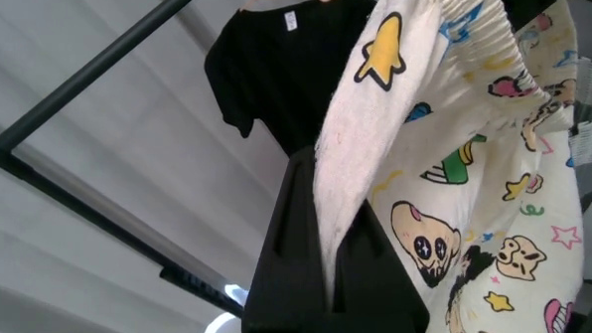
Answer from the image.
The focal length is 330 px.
(1) Compute the depth of the spot at <215, 209> in camera coordinates.
A: 0.384 meters B: 1.090 meters C: 0.228 meters D: 0.647 meters
Solution: B
(2) Of the two, the spot at <44, 142> and the spot at <153, 164>, which is closest to the camera?
A: the spot at <153, 164> B: the spot at <44, 142>
Solution: B
(3) Which of the spot at <176, 144> and the spot at <52, 165> is the camera farther from?
A: the spot at <176, 144> B: the spot at <52, 165>
Solution: A
